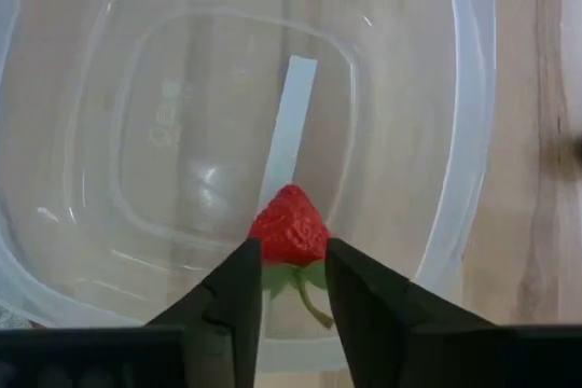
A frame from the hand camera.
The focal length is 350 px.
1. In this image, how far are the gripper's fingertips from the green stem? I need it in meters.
0.054 m
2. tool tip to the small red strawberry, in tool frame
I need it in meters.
left by 0.003 m, up by 0.002 m, forward by 0.012 m
